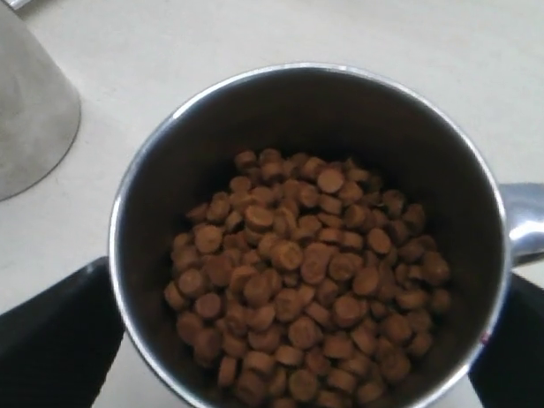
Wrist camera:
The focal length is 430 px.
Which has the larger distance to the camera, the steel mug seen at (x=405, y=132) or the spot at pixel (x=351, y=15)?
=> I think the spot at pixel (x=351, y=15).
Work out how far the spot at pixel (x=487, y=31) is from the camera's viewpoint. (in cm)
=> Its depth is about 20.8 cm.
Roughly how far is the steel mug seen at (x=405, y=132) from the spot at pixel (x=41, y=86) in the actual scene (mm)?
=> It's about 144 mm.
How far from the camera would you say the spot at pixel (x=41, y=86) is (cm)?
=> Its depth is about 17.1 cm.
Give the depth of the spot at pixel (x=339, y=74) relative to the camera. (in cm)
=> Somewhere near 9.4 cm.
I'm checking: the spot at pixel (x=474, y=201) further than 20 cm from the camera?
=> no
